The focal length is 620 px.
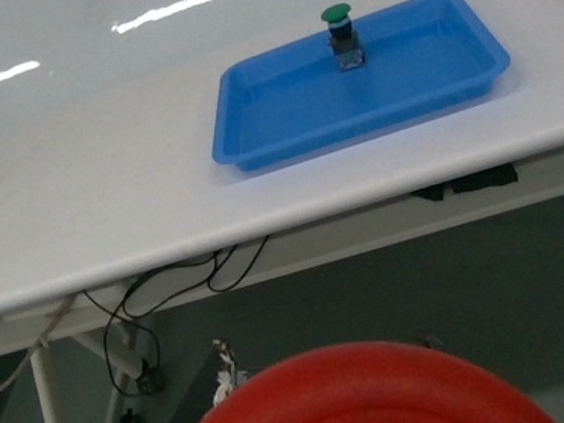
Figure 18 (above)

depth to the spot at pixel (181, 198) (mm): 703
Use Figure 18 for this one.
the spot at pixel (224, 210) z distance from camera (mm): 653
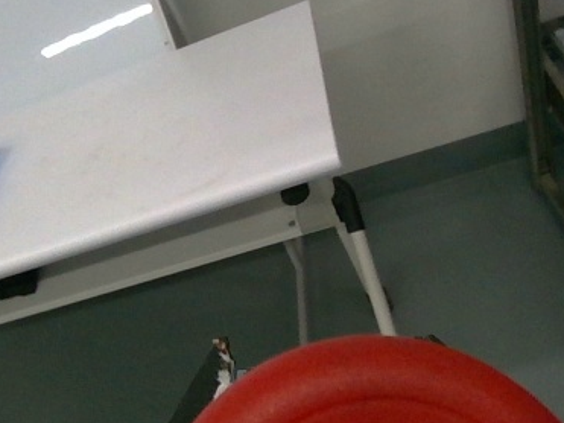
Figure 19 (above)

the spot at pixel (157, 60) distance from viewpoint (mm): 1069
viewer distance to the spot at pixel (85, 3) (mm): 1084
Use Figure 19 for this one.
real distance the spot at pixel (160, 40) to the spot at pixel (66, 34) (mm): 176
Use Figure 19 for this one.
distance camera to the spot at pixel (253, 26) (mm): 1018
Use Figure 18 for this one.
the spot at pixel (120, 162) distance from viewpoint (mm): 832
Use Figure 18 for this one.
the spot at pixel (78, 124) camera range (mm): 992
